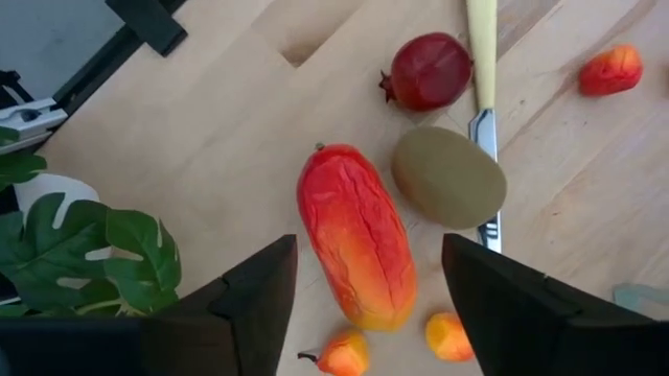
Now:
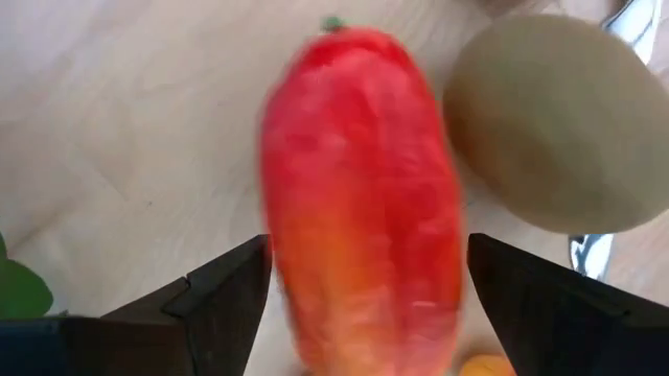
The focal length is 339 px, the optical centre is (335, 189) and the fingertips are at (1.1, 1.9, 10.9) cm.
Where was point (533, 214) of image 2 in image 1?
[441, 220]
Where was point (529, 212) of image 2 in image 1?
[439, 219]
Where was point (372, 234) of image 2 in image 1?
[362, 231]
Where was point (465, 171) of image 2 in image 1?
[408, 202]
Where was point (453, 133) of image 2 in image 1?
[396, 184]
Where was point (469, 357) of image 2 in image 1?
[433, 317]
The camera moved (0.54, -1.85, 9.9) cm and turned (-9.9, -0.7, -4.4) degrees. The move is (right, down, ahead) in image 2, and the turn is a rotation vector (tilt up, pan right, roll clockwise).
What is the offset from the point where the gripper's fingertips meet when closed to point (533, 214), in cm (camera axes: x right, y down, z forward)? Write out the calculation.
Match in image 1: (441, 220)
Lens distortion: small
With the camera's turn undone = (441, 220) rotated by (9.9, 0.7, 4.4) degrees = (445, 170)
Shift in x = 445 - 533 = -88 px
Pixels from centre = 445 - 335 = 110 px
Depth = (focal length * move right - pixels from centre * move ahead) / shift = (339 * 0.54 - 110 * 9.9) / (-88) = (183.06 - 1089) / (-88) = -905.94 / (-88) = 10.3 cm
Right of the camera = (x - centre x) * depth / focal length = (533 - 335) * 10.3 / 339 = 6.0 cm
Down from the camera = (y - centre y) * depth / focal length = (214 - 189) * 10.3 / 339 = 0.8 cm
Offset = (right, down, depth) - fingertips = (6.0, 0.8, 10.3) - (1.1, 1.9, 10.9) = (4.9, -1.1, -0.6) cm
Would closing now pinch that exact spot? no
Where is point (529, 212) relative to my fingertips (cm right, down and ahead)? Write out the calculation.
Match in image 1: (439, 219)
Lens distortion: small
With the camera's turn undone = (439, 219) rotated by (9.9, 0.7, 4.4) degrees = (443, 168)
Shift in x = 443 - 529 = -86 px
Pixels from centre = 443 - 335 = 108 px
Depth = (focal length * move right - pixels from centre * move ahead) / shift = (339 * 0.54 - 108 * 9.9) / (-86) = (183.06 - 1069.2) / (-86) = -886.14 / (-86) = 10.3 cm
Right of the camera = (x - centre x) * depth / focal length = (529 - 335) * 10.3 / 339 = 5.9 cm
Down from the camera = (y - centre y) * depth / focal length = (212 - 189) * 10.3 / 339 = 0.7 cm
Offset = (right, down, depth) - fingertips = (5.9, 0.7, 10.3) - (1.1, 1.9, 10.9) = (4.8, -1.2, -0.6) cm
Would closing now pinch that exact spot? maybe
